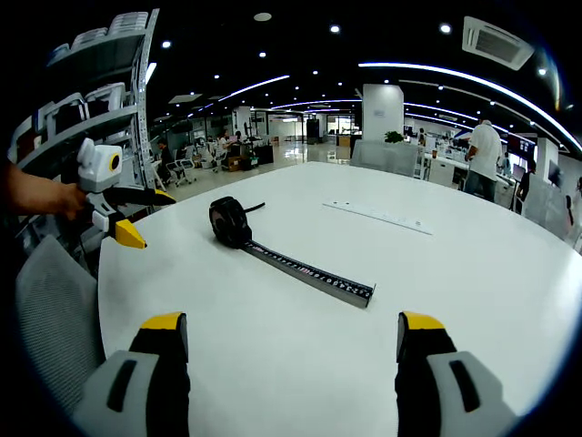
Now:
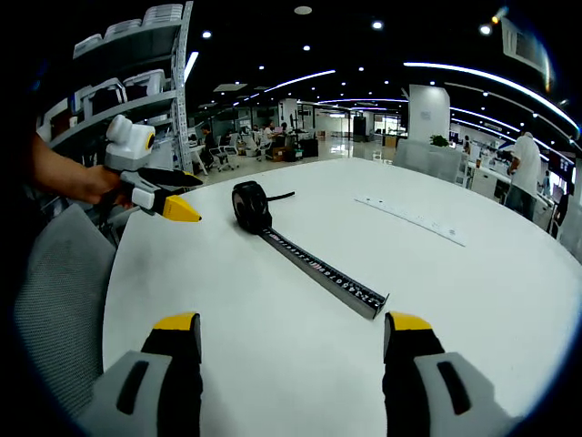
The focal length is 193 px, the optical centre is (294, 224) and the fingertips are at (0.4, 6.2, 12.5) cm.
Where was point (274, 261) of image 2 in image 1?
[259, 270]
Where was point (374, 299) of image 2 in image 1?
[363, 291]
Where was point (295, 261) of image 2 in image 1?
[282, 268]
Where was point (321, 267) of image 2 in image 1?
[309, 270]
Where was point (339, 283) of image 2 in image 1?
[330, 282]
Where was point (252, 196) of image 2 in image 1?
[230, 211]
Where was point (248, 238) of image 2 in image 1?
[229, 251]
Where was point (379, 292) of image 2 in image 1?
[366, 283]
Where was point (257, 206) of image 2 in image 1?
[237, 220]
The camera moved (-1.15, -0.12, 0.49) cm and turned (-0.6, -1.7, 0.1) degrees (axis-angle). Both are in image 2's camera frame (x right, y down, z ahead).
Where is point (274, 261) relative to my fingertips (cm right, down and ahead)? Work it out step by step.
Match in image 1: (259, 270)
Lens distortion: small
Without the rotation = (259, 270) rotated by (0.6, 1.7, -0.1) degrees = (265, 268)
Parallax in x = 265 - 274 = -9 px, too small to triangulate
Estimated depth ≈ 30.3 cm
Right of the camera = (x - centre x) · depth / focal length = (274 - 294) · 30.3 / 193 = -3.1 cm
Down from the camera = (y - centre y) · depth / focal length = (261 - 224) · 30.3 / 193 = 5.8 cm
From the fingertips = (right, down, depth) - fingertips = (-3.1, 5.8, 30.3) - (0.4, 6.2, 12.5) = (-3.5, -0.4, 17.8) cm
Between the fingers? no
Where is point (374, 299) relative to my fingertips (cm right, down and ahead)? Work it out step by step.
Match in image 1: (363, 291)
Lens distortion: too large to triangulate
Estimated depth ≈ 20.9 cm
Right of the camera ≈ 9.8 cm
Down from the camera ≈ 9.2 cm
From the fingertips = (right, down, depth) - fingertips = (9.8, 9.2, 20.9) - (0.4, 6.2, 12.5) = (9.4, 3.0, 8.4) cm
Between the fingers? no
